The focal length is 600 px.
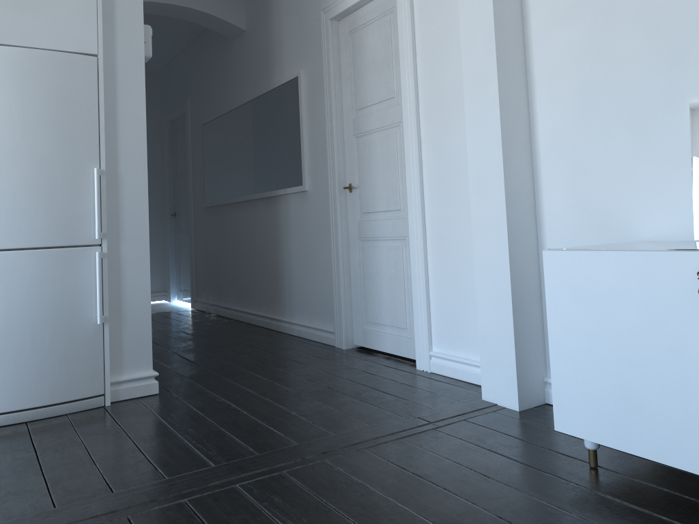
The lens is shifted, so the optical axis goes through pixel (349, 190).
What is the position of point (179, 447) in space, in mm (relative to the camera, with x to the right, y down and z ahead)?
(-678, 1026, 2394)

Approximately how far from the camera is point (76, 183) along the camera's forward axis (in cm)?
303

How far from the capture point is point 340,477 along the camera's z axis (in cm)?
203

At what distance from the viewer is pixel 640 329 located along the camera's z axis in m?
1.79

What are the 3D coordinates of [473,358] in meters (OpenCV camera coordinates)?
(0.65, 0.89, 3.16)

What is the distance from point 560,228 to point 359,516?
1.53 meters

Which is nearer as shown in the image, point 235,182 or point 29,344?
point 29,344

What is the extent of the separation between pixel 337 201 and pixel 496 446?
228cm

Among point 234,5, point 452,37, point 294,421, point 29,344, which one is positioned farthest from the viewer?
point 234,5

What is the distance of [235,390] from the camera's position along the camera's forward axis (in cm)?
324

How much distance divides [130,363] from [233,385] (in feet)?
1.85

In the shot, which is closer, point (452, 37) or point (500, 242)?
point (500, 242)

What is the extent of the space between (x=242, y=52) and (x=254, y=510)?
4.61 metres

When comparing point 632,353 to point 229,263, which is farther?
point 229,263

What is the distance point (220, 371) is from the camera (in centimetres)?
370

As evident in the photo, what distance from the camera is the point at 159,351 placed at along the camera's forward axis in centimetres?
443

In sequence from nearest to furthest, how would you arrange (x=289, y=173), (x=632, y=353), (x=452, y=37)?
(x=632, y=353), (x=452, y=37), (x=289, y=173)

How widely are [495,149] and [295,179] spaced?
2326 mm

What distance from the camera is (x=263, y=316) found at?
5.33 meters

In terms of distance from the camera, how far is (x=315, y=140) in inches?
180

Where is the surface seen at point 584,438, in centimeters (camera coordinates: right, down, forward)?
(76, 80, 195)

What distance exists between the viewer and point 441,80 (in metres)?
3.36

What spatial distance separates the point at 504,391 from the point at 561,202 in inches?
34.9
